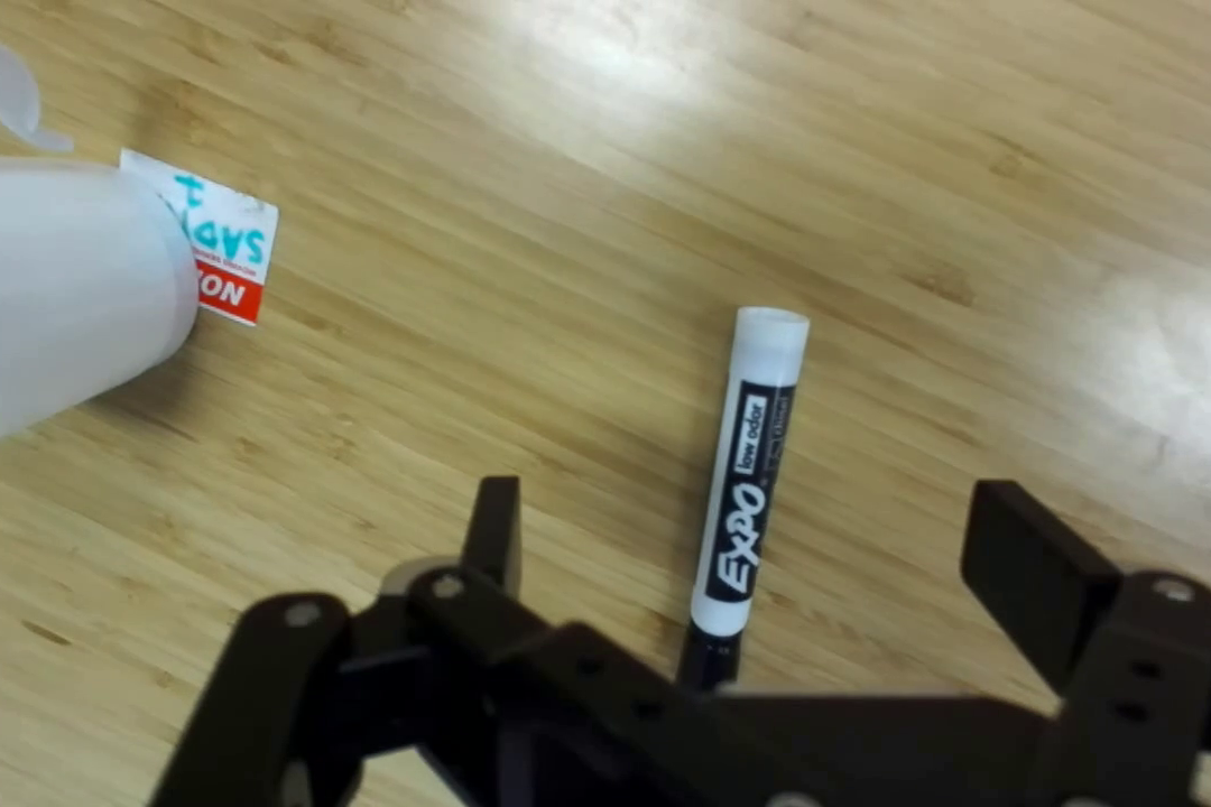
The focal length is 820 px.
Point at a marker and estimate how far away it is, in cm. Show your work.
Position in the image: (770, 332)
Edge pixels: (710, 495), (771, 505)
Size in the image = sqrt((771 - 710)^2 + (505 - 495)^2) = 62 px
True size ≈ 1.7 cm
Distance = focal length * true size / size in the image = 820 * 1.7 / 62 = 22.5 cm
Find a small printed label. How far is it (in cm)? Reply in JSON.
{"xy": [766, 401], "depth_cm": 21.7}
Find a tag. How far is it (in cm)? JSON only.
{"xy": [228, 220], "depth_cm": 24.0}
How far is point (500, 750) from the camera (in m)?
0.10
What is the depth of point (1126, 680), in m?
0.09
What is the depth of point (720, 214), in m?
0.22
